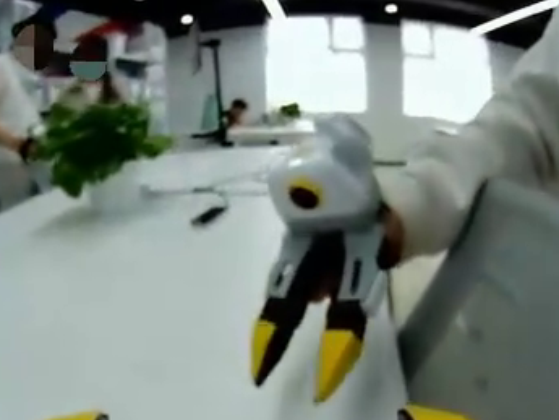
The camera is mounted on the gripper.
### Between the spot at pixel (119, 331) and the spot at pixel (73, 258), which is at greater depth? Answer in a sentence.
The farther one is the spot at pixel (73, 258).

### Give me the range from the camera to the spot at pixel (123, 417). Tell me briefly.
0.228 m or so.

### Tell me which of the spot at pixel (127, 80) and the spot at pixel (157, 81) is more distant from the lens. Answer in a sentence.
That's the spot at pixel (157, 81).

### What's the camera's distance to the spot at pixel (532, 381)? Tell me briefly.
About 0.173 m from the camera.

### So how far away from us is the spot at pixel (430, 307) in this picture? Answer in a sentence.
It's roughly 0.325 m from the lens.

